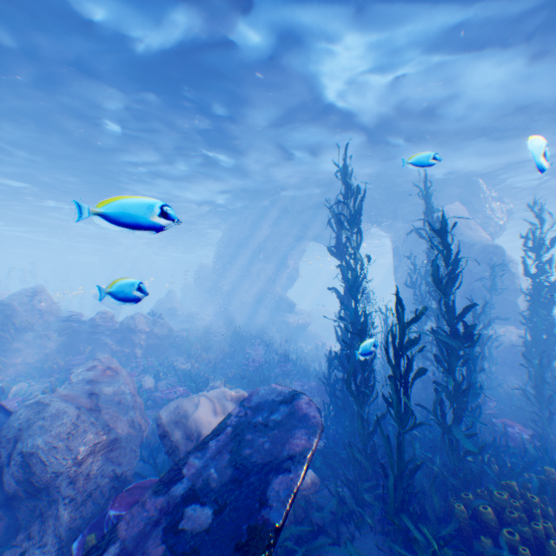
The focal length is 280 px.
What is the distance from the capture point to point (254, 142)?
14992mm

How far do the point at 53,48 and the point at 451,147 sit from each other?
1794 centimetres

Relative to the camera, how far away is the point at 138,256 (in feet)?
190

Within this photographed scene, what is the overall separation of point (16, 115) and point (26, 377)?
40.2 feet

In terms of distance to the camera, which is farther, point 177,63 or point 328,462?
point 177,63

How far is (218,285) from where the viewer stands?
3061 centimetres

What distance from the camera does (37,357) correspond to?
41.4ft

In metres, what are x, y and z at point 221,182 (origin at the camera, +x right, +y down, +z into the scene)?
(-4.11, -6.97, 20.38)

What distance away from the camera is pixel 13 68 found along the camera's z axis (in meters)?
10.5

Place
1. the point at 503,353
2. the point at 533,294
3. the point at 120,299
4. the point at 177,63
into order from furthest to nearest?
1. the point at 503,353
2. the point at 177,63
3. the point at 533,294
4. the point at 120,299

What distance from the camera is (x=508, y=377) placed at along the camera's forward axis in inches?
477

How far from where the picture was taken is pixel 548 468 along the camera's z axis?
5090 mm

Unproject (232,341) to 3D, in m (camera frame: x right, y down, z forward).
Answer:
(-2.74, 3.83, 16.67)

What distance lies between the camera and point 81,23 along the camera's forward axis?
870 centimetres

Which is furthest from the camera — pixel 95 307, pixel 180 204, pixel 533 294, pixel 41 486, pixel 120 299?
pixel 95 307

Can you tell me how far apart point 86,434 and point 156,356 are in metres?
10.0

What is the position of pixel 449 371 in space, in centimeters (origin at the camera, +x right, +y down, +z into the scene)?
(325, 177, 527)

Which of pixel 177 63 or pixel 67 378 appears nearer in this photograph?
pixel 177 63

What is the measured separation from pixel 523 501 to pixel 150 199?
6.95m

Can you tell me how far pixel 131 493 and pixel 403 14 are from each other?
44.2 ft

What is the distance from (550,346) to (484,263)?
6818mm

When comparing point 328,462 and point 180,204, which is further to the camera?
point 180,204

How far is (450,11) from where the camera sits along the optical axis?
26.5ft
